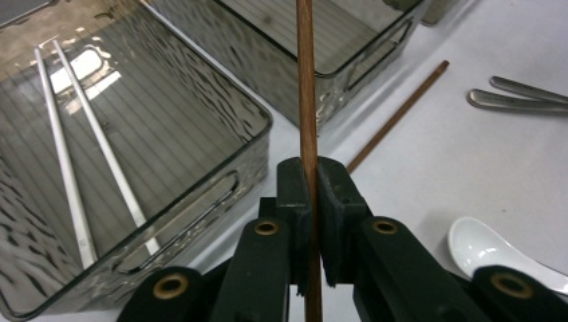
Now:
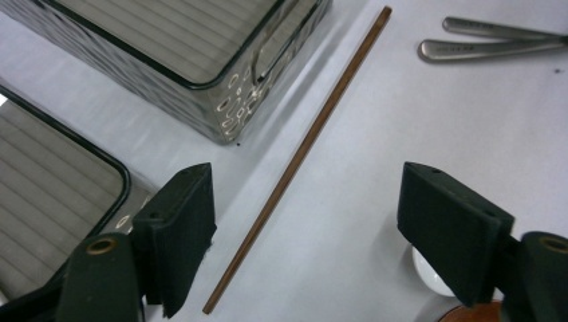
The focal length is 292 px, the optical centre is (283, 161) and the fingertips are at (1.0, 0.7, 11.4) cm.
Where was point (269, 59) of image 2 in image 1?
[356, 77]
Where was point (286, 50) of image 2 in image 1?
[366, 74]
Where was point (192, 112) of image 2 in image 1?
[299, 99]
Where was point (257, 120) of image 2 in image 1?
[335, 122]
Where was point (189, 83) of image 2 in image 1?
[314, 71]
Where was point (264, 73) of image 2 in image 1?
[351, 85]
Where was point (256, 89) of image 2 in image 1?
[344, 95]
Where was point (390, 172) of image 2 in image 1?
[434, 180]
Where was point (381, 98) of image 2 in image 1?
[432, 125]
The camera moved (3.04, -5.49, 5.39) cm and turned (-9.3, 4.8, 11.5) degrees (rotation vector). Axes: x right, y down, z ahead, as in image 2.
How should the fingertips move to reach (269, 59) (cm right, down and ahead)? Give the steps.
In image 1: (356, 77)
Lens distortion: small
Without the rotation = (356, 77) rotated by (9.3, -4.8, -11.5) degrees = (311, 13)
Disparity in y = 13 - 59 = -46 px
Pixels from centre = 13 - 161 = -148 px
Depth = (focal length * move down - pixels from centre * move ahead) / disparity = (292 * (-5.49) - (-148) * 5.39) / (-46) = (-1603.08 - (-797.72)) / (-46) = -805.36 / (-46) = 17.5 cm
Right of the camera = (x - centre x) * depth / focal length = (269 - 283) * 17.5 / 292 = -0.8 cm
Down from the camera = (y - centre y) * depth / focal length = (59 - 161) * 17.5 / 292 = -6.1 cm
Offset = (right, down, depth) - fingertips = (-0.8, -6.1, 17.5) - (1.0, 0.7, 11.4) = (-1.8, -6.8, 6.1) cm
Is that point where the fingertips would close? no
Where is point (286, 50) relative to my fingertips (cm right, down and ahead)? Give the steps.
In image 1: (366, 74)
Lens distortion: small
Without the rotation = (366, 74) rotated by (9.3, -4.8, -11.5) degrees = (320, 8)
Disparity in y = 8 - 50 = -42 px
Pixels from centre = 8 - 161 = -153 px
Depth = (focal length * move down - pixels from centre * move ahead) / disparity = (292 * (-5.49) - (-153) * 5.39) / (-42) = (-1603.08 - (-824.67)) / (-42) = -778.41 / (-42) = 18.5 cm
Right of the camera = (x - centre x) * depth / focal length = (286 - 283) * 18.5 / 292 = 0.2 cm
Down from the camera = (y - centre y) * depth / focal length = (50 - 161) * 18.5 / 292 = -7.0 cm
Offset = (right, down, depth) - fingertips = (0.2, -7.0, 18.5) - (1.0, 0.7, 11.4) = (-0.8, -7.7, 7.1) cm
Is that point where the fingertips would close? no
